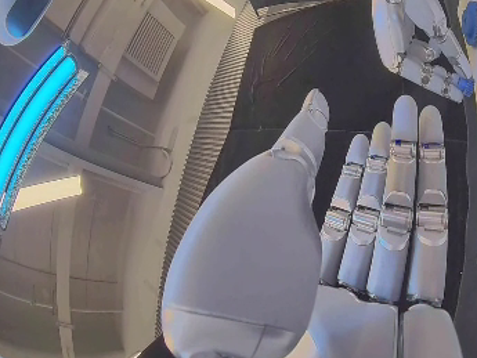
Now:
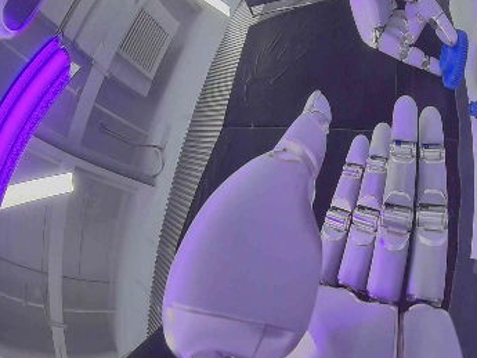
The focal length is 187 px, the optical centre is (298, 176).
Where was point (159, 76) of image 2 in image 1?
[166, 78]
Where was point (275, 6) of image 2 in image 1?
[281, 7]
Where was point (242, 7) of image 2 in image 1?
[248, 9]
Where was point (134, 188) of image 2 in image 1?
[142, 190]
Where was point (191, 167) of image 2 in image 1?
[198, 169]
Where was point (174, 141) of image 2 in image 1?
[182, 143]
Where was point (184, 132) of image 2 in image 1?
[191, 133]
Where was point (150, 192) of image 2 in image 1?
[157, 194]
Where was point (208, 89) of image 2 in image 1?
[214, 91]
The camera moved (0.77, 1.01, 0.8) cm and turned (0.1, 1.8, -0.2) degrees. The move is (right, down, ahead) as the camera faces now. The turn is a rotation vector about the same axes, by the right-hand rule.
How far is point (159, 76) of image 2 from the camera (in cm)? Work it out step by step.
Same point in image 1: (166, 78)
Lens distortion: too large to triangulate
Depth ≈ 151.1 cm
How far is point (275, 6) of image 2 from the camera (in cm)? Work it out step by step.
Same point in image 1: (281, 7)
Lens distortion: too large to triangulate
Depth ≈ 123.9 cm
